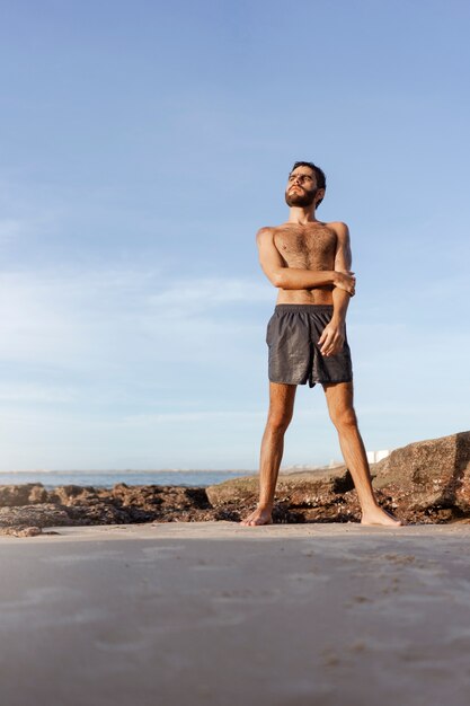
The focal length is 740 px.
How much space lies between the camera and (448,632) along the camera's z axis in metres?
1.87

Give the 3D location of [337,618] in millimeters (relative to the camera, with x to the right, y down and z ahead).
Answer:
(271, 701, 1954)

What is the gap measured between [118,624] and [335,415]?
131 inches

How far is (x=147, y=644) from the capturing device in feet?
5.67

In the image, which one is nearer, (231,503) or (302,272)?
(302,272)

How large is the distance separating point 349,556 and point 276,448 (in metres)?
2.30

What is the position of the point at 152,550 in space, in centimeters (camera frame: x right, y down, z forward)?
(-32, 76, 285)

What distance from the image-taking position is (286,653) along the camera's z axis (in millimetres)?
1703

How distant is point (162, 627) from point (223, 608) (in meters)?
0.22

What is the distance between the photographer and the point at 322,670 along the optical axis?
1.62 m

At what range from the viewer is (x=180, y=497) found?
7.99 meters

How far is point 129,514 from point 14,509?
52.3 inches

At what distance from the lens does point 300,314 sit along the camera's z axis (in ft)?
16.8

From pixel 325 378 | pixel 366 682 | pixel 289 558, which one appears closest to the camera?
pixel 366 682

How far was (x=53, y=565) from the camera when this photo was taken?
8.29ft

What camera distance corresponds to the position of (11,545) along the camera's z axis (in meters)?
3.11

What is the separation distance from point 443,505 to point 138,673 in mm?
5130

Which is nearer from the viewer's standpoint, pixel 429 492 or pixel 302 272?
pixel 302 272

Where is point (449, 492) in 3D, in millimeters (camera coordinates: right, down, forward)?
(1835, 1193, 6344)

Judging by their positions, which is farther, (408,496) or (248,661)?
(408,496)

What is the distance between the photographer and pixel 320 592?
2.19 m

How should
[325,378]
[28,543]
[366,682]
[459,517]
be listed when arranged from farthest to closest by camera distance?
[459,517]
[325,378]
[28,543]
[366,682]

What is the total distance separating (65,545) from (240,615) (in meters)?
1.25
